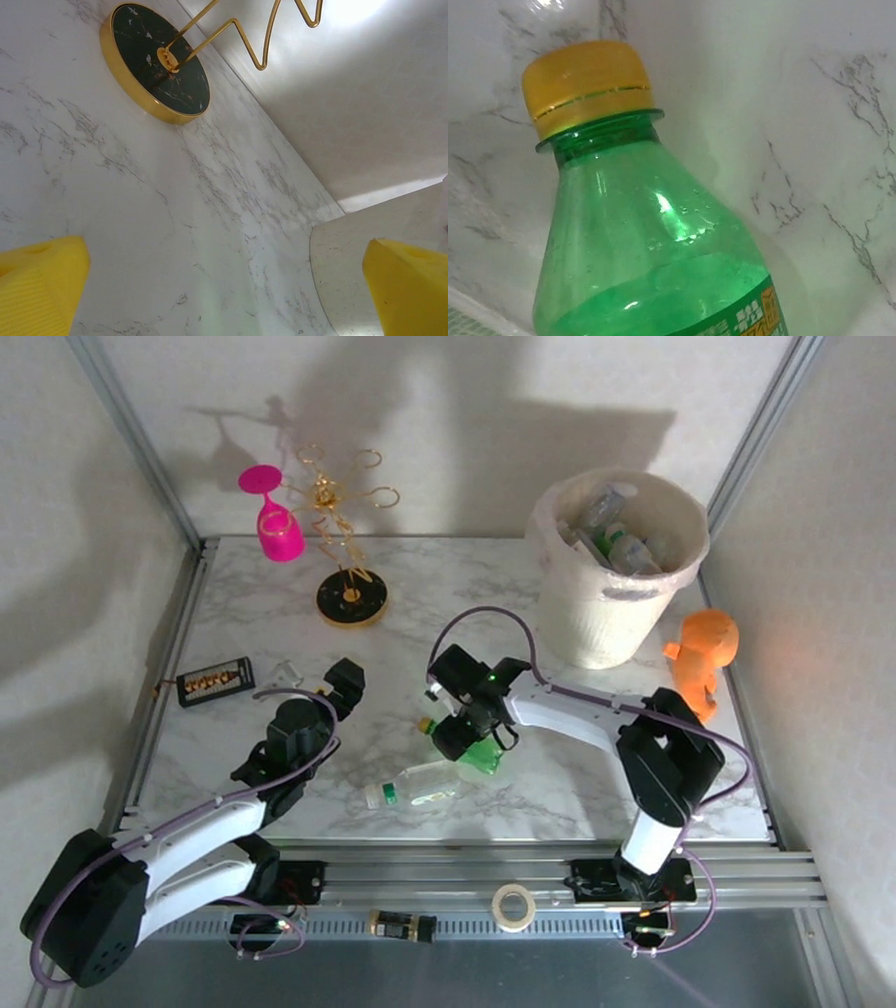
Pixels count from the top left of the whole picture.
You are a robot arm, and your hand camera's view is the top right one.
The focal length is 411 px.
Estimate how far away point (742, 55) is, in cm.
12.7
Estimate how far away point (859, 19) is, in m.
0.125
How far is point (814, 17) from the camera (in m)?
0.125
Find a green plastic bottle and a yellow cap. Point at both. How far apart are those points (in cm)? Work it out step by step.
Green plastic bottle: pixel (667, 319), depth ≈ 8.3 cm
Yellow cap: pixel (584, 85), depth ≈ 9.3 cm
Difference across the image ≈ 5.5 cm
Depth difference = 9.3 - 8.3 = 1.0 cm
Straight-line distance = √(difference across the image² + depth difference²) = √(5.5² + 1.0²) = 5.6 cm
